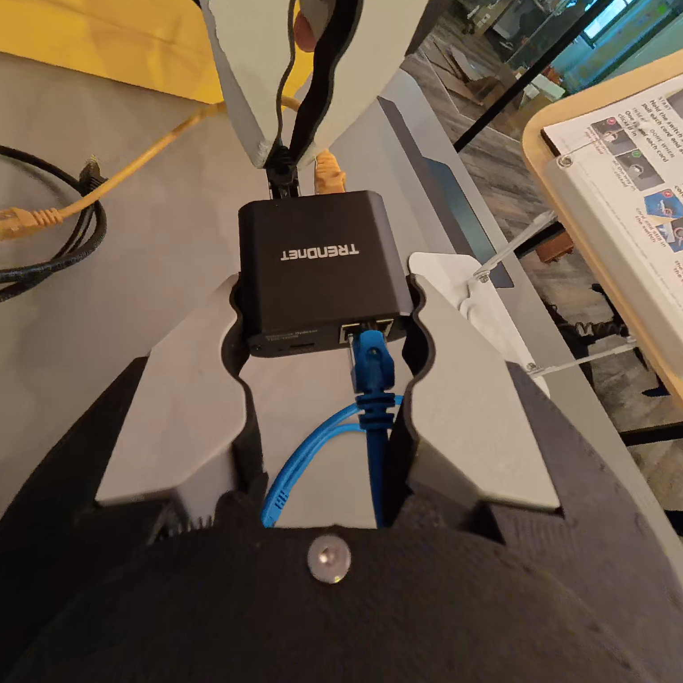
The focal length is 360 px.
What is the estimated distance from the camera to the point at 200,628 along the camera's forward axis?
46 mm

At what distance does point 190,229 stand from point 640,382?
10.956 feet

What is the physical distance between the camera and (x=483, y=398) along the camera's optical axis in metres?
0.082

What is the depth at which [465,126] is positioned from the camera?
9.729ft

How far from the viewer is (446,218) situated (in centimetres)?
54.5

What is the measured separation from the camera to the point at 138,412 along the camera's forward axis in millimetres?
75

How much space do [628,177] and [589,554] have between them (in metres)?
0.390

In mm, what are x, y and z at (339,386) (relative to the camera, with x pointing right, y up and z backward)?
(-2, -36, -307)

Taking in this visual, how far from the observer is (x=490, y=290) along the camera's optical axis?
0.516 metres

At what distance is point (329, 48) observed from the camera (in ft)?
0.356

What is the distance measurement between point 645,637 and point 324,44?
0.510 ft

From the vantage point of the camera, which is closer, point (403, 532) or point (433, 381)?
point (403, 532)

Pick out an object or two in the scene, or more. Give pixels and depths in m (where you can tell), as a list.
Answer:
- loose orange plug (9, 221): 0.180 m
- orange cord (329, 175)
- blue cord (371, 366)
- small black switch (320, 254): 0.112 m
- instruction board (663, 236): 0.309 m

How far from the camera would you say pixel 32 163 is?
0.724 feet

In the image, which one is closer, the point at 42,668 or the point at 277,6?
the point at 42,668

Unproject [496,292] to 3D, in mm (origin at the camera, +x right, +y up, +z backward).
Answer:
(224, 74, -524)

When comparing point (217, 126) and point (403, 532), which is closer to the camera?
point (403, 532)

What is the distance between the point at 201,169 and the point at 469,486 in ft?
1.125
